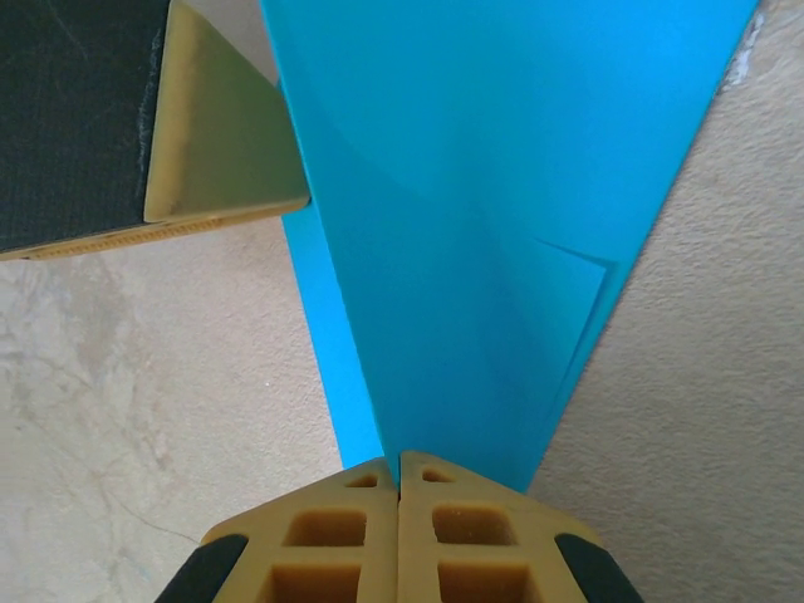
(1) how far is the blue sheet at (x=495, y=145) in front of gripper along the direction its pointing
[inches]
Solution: 1.1 inches
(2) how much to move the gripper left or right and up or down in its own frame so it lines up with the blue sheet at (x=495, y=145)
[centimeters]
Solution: Right 1.7 centimeters, then up 5.7 centimeters
